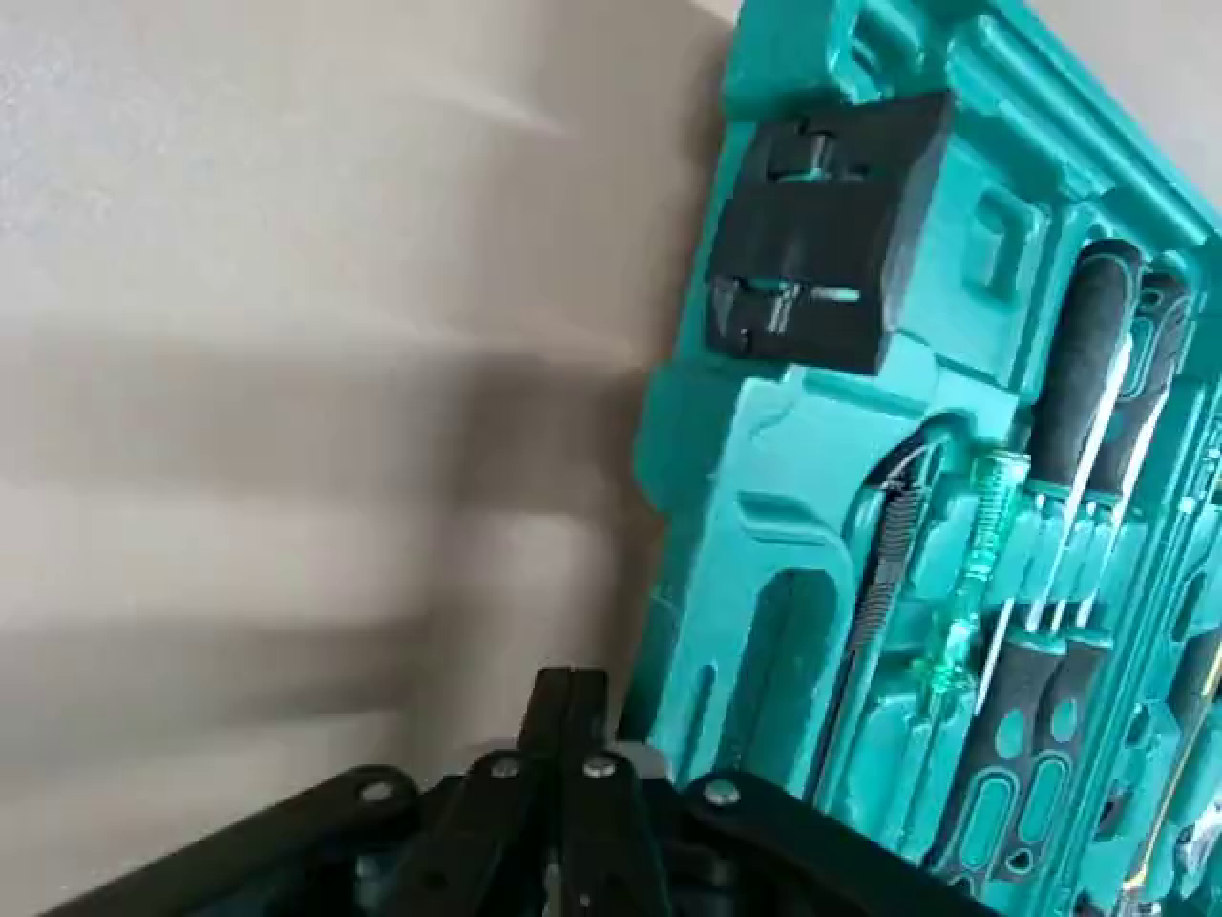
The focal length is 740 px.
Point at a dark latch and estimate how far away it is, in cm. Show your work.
Location: (831, 230)
Edges: (782, 362), (854, 104)
Size in pixels = sqrt((854 - 782)^2 + (362 - 104)^2) = 268 px
Actual size: about 4.7 cm
Depth = focal length * actual size / size in pixels = 740 * 4.7 / 268 = 13.0 cm
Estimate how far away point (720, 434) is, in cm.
13.4
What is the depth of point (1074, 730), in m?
0.28
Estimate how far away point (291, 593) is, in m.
0.16
